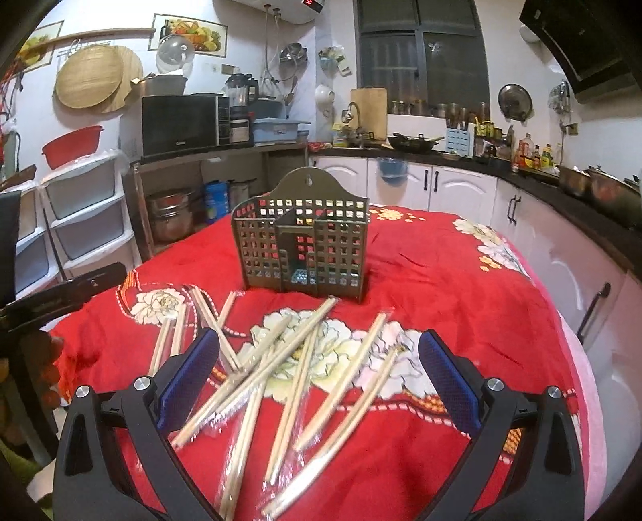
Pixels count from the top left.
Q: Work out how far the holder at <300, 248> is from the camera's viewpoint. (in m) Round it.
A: ~0.33 metres
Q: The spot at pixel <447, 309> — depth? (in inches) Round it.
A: ~11 inches
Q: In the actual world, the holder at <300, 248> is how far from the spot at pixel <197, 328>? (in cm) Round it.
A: ~17 centimetres
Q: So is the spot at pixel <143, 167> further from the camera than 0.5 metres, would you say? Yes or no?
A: yes
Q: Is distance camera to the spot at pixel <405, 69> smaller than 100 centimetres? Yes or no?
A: no
